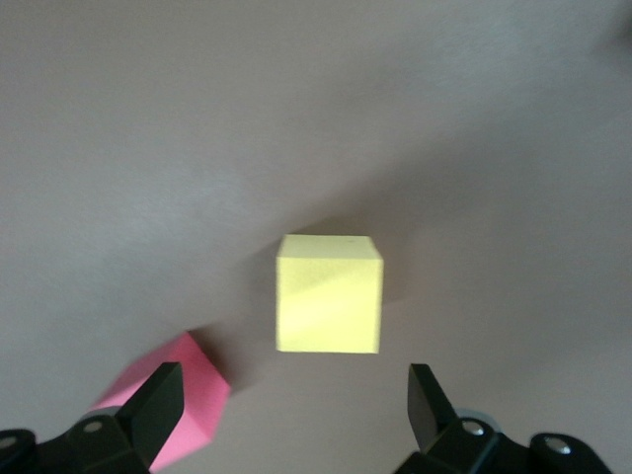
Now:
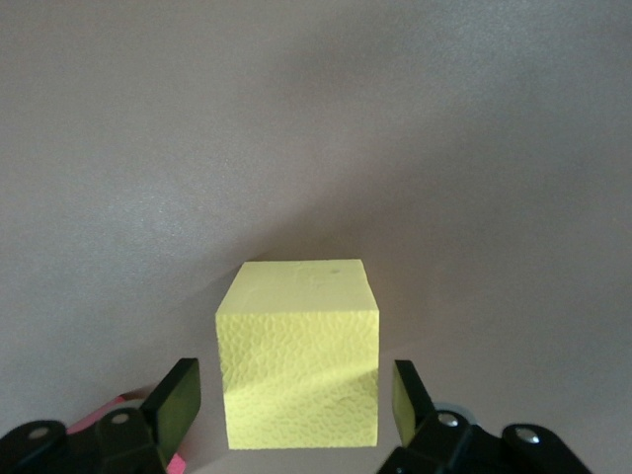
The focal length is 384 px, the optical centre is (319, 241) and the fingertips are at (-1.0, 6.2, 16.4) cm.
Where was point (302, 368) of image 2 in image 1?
[330, 295]
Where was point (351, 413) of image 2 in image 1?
[360, 328]
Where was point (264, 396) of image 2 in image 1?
[304, 313]
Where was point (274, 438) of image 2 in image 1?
[309, 343]
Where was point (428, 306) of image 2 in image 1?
[415, 272]
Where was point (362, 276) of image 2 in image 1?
[370, 244]
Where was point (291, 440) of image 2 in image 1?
[321, 346]
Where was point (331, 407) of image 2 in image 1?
[347, 323]
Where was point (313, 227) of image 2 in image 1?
[336, 211]
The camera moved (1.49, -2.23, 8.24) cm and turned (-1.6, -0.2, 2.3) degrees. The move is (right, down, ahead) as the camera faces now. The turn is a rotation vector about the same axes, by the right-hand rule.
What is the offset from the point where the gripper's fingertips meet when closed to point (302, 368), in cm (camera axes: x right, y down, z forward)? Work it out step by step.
Match in image 1: (330, 295)
Lens distortion: small
Corrected for the turn = (330, 295) rotated by (1.6, 0.2, -2.3) degrees = (333, 284)
Disparity in y = 284 - 368 = -84 px
Pixels from centre = 284 - 241 = 43 px
Depth = (focal length * move down - pixels from centre * move ahead) / disparity = (384 * (-2.23) - 43 * 8.24) / (-84) = (-856.32 - 354.32) / (-84) = -1210.64 / (-84) = 14.4 cm
Right of the camera = (x - centre x) * depth / focal length = (302 - 319) * 14.4 / 384 = -0.6 cm
Down from the camera = (y - centre y) * depth / focal length = (368 - 241) * 14.4 / 384 = 4.8 cm
Offset = (right, down, depth) - fingertips = (-0.6, 4.8, 14.4) - (-1.0, 6.2, 16.4) = (0.4, -1.4, -2.0) cm
Between the fingers? maybe
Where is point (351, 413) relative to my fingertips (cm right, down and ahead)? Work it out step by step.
Match in image 1: (360, 328)
Lens distortion: small
Corrected for the turn = (360, 328) rotated by (1.6, 0.2, -2.3) degrees = (364, 315)
Disparity in y = 315 - 413 = -98 px
Pixels from centre = 315 - 241 = 74 px
Depth = (focal length * move down - pixels from centre * move ahead) / disparity = (384 * (-2.23) - 74 * 8.24) / (-98) = (-856.32 - 609.76) / (-98) = -1466.08 / (-98) = 15.0 cm
Right of the camera = (x - centre x) * depth / focal length = (351 - 319) * 15.0 / 384 = 1.2 cm
Down from the camera = (y - centre y) * depth / focal length = (413 - 241) * 15.0 / 384 = 6.7 cm
Offset = (right, down, depth) - fingertips = (1.2, 6.7, 15.0) - (-1.0, 6.2, 16.4) = (2.2, 0.5, -1.4) cm
Between the fingers? maybe
